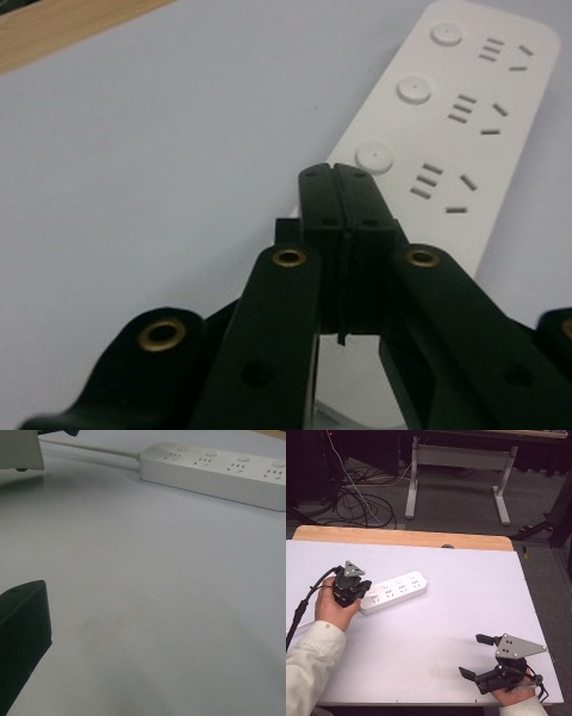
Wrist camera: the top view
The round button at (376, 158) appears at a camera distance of 15.3 cm.
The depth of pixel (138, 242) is 18.0 cm.
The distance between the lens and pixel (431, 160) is 15.2 cm.
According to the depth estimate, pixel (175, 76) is 23.2 cm from the camera.
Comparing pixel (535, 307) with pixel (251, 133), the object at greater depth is pixel (251, 133).
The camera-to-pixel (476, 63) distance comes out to 17.5 cm.
